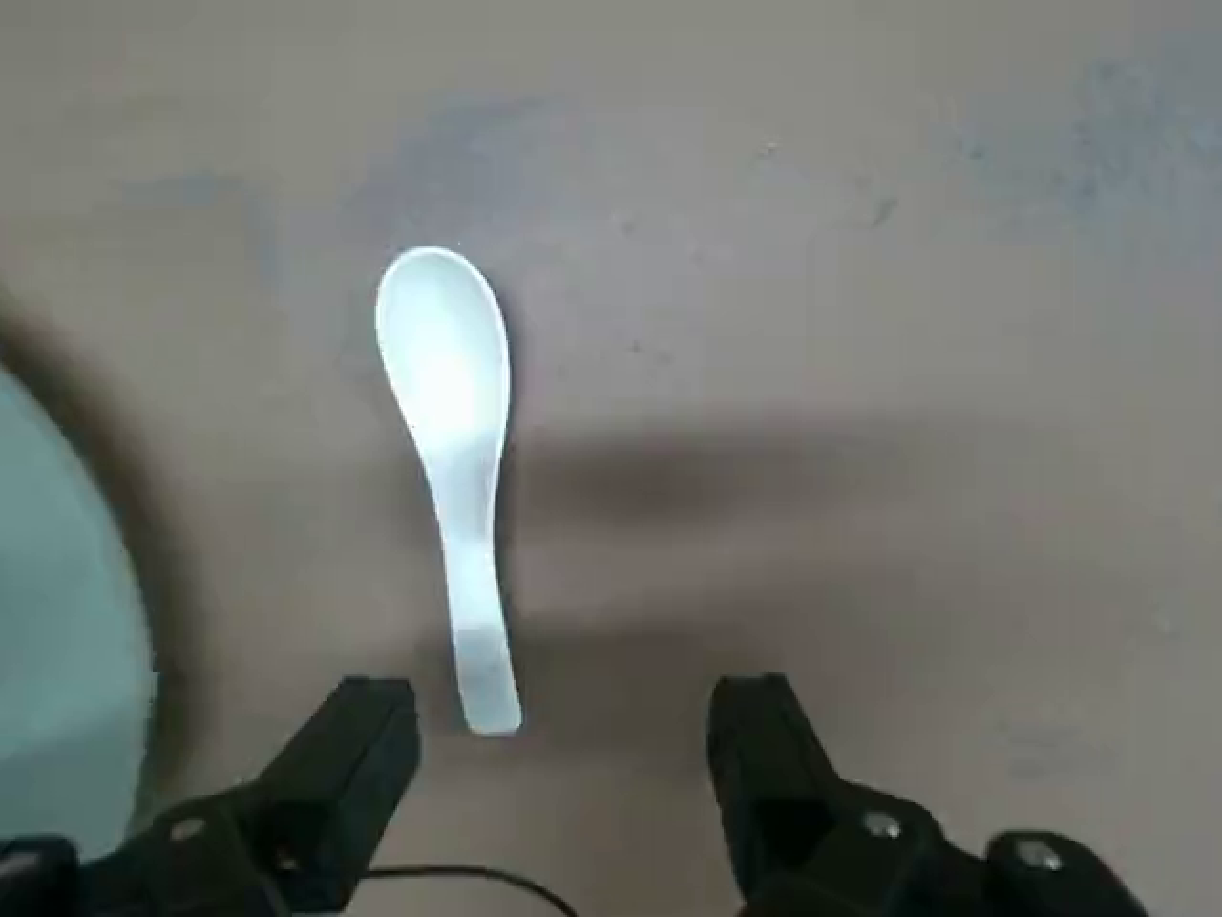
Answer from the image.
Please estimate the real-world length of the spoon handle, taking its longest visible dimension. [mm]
63 millimeters
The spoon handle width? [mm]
17 millimeters
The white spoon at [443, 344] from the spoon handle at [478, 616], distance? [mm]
82 millimeters
